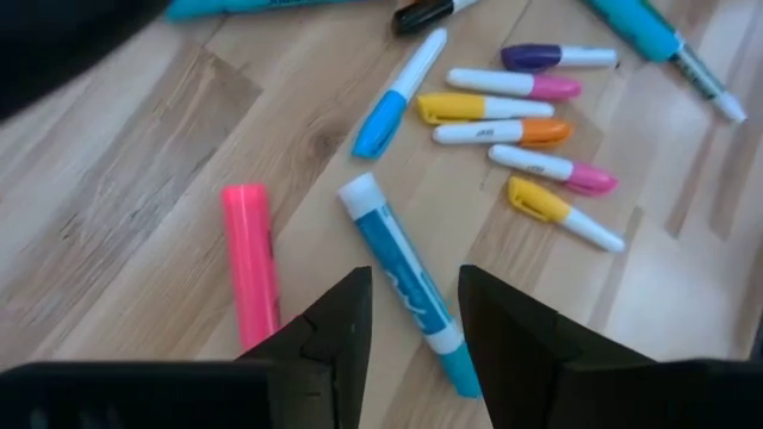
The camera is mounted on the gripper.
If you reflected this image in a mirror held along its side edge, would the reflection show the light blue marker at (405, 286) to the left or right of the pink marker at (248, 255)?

left

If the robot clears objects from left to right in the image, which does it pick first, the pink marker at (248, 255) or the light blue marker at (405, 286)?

the pink marker

